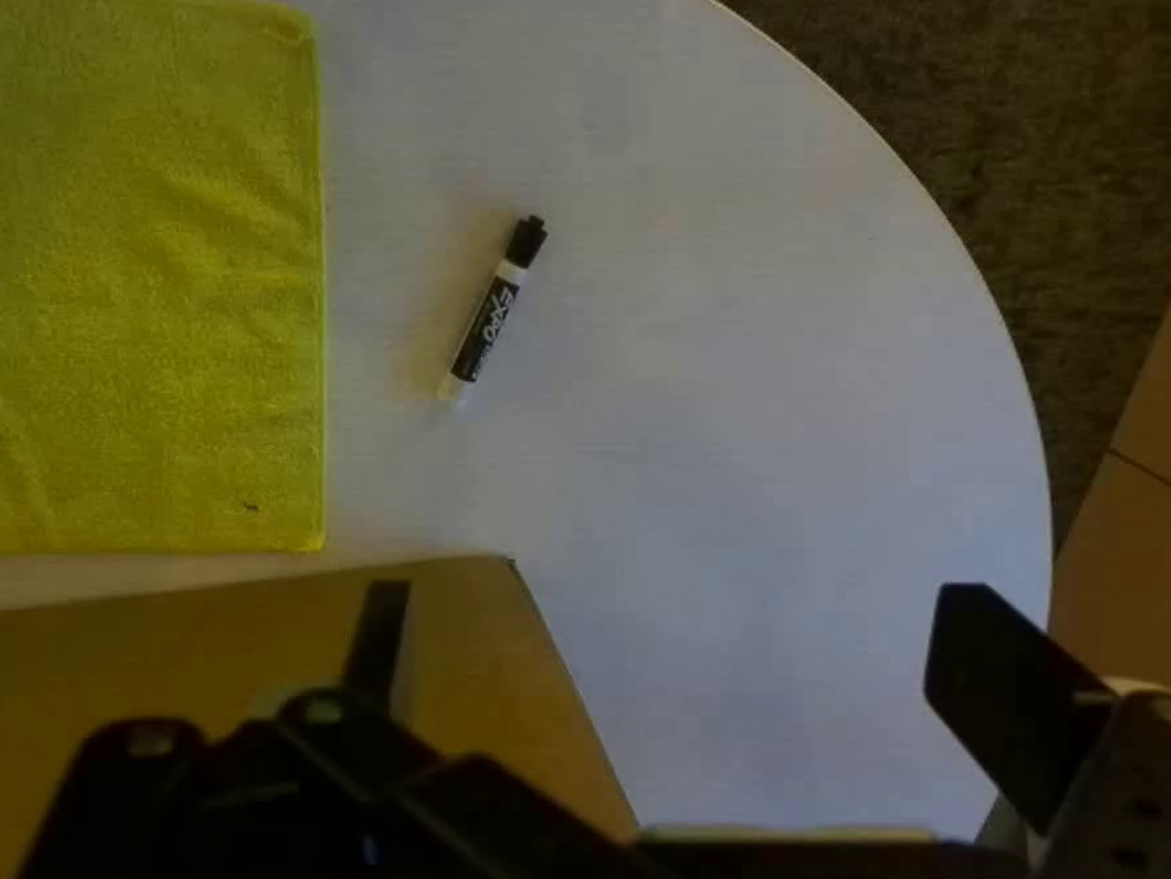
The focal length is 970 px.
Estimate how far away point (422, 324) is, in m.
0.58
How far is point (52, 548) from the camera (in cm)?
59.8
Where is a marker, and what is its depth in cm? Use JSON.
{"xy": [491, 314], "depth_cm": 58.0}
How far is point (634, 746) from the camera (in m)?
0.79
